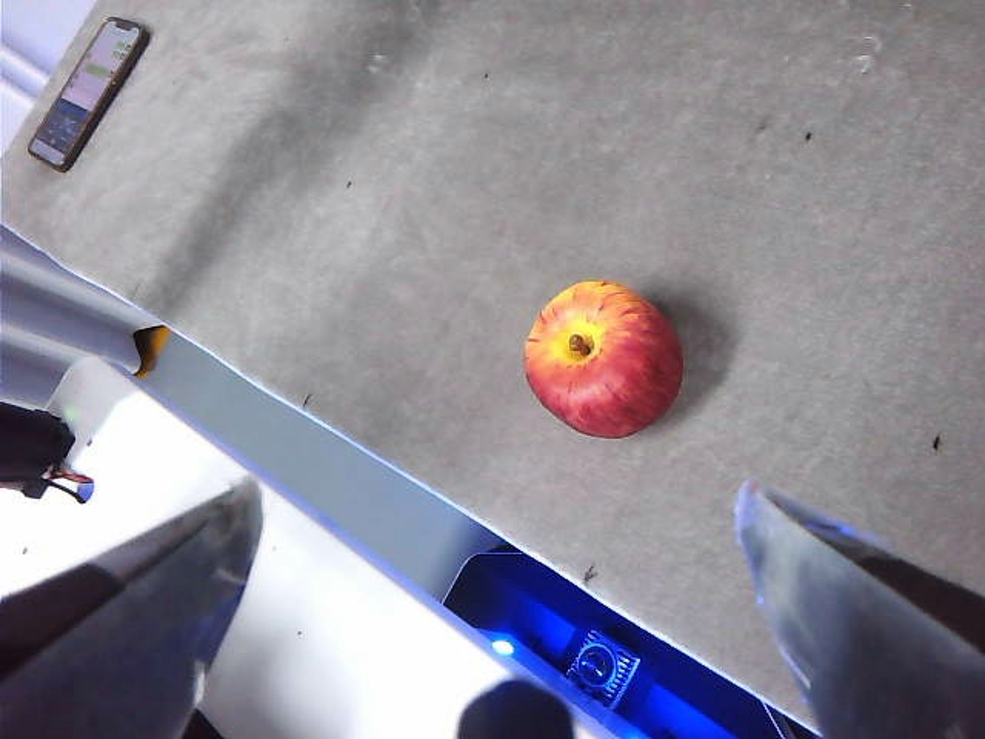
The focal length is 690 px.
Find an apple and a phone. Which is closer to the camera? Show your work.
Apple: pixel (604, 359), depth ≈ 29.8 cm
Phone: pixel (91, 73), depth ≈ 68.4 cm
Comparison: 29.8 < 68.4
Closer to the camera: apple
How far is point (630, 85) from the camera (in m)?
0.415
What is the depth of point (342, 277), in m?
0.469
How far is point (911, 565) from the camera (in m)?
0.101
